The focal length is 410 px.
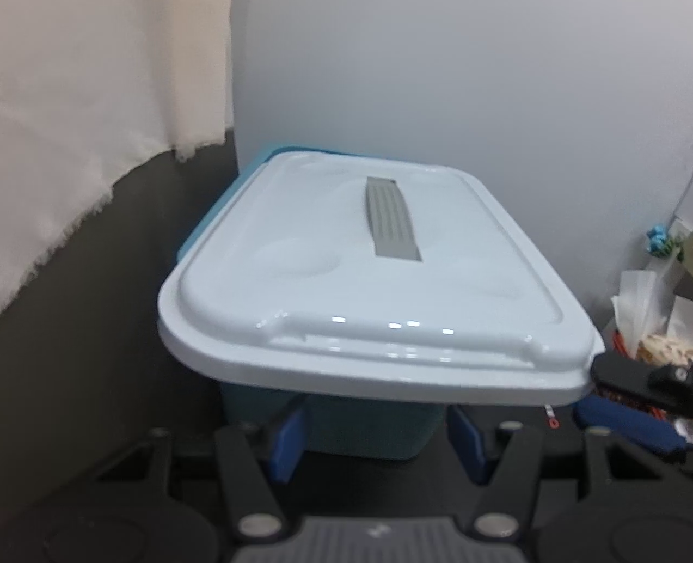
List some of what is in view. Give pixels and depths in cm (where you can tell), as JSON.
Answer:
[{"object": "teal storage box", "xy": [360, 425], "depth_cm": 25.5}, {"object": "cream curtain", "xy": [56, 117], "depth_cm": 11.4}, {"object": "white lid", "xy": [372, 298]}]

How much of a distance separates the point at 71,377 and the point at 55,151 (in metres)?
0.09

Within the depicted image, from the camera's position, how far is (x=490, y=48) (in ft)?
1.21

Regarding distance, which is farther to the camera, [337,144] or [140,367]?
[337,144]

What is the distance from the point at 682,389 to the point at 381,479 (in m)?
0.22

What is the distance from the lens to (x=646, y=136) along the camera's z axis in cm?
38.3

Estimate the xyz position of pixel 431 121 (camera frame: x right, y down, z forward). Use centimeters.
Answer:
(9.2, -18.1, 42.0)

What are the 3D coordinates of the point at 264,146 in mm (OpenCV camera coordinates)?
(-97, -158, 450)

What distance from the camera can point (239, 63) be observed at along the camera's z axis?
39.9 cm

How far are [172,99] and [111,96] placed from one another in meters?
0.07

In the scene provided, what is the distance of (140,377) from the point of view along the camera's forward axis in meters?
0.19

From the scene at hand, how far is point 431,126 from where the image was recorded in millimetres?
423

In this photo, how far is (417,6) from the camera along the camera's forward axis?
352mm

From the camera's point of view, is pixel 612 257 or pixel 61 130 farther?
pixel 612 257

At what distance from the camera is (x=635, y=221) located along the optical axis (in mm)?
446

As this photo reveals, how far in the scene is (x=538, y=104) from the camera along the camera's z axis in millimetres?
393

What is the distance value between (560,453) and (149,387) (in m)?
0.20

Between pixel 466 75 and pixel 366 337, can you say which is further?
pixel 466 75
